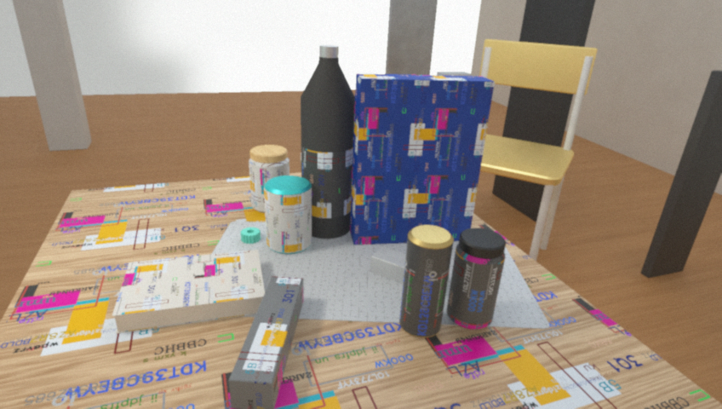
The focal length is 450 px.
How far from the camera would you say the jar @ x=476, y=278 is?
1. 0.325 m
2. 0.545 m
2

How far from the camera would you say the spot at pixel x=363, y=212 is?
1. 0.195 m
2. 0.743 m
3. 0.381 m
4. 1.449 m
2

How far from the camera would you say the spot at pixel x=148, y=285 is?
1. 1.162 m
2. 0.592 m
2

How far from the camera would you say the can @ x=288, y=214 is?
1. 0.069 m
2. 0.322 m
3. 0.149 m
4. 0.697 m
4

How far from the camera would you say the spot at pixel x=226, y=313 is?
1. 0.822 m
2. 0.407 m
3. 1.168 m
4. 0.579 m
4

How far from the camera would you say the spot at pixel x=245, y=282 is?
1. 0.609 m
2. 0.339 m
1

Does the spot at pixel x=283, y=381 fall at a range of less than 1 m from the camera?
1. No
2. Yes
2

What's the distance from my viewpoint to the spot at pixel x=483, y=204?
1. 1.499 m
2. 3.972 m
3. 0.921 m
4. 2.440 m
4

